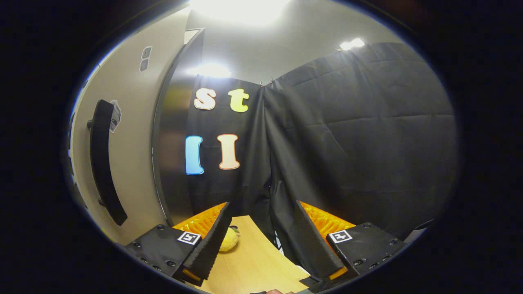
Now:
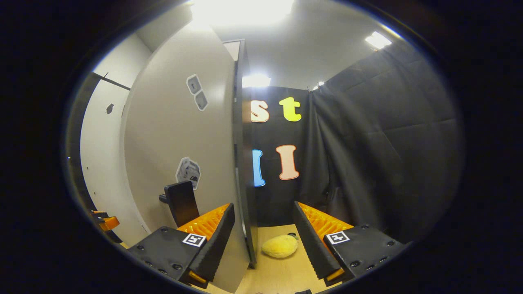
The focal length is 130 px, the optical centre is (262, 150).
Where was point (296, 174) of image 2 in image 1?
[236, 164]
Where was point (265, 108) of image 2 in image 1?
[213, 97]
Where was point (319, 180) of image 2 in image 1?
[261, 172]
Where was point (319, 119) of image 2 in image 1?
[265, 111]
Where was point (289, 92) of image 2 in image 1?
[241, 84]
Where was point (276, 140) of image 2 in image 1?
[219, 129]
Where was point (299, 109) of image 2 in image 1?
[247, 101]
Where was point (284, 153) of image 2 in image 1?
[226, 142]
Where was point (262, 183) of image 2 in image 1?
[200, 171]
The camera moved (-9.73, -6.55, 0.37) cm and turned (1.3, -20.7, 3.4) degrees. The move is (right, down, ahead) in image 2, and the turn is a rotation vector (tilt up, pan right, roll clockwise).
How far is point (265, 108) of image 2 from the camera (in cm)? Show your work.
Match in image 1: (213, 97)
Lens distortion: too large to triangulate
Depth ≈ 100.2 cm
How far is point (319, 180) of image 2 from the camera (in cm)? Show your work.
Match in image 1: (261, 172)
Lens distortion: too large to triangulate
Depth ≈ 94.4 cm
